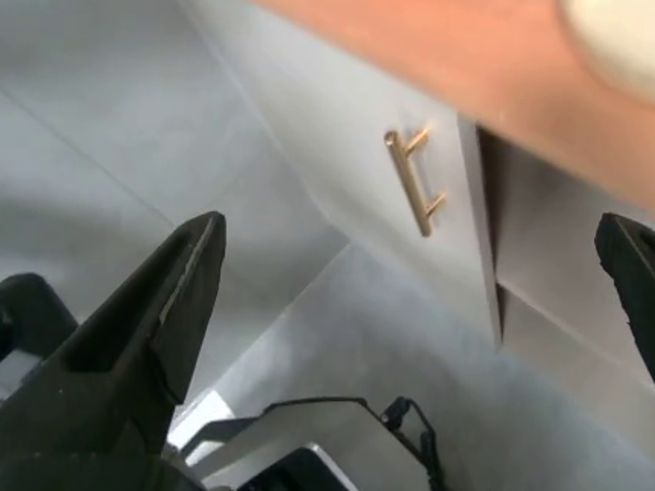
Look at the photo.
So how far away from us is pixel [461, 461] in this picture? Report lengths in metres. 0.710
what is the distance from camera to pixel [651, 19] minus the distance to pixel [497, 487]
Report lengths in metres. -0.457
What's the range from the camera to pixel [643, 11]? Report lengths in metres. 0.224
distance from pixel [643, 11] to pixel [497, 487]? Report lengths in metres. 0.646
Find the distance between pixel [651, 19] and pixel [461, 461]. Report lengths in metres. 0.648
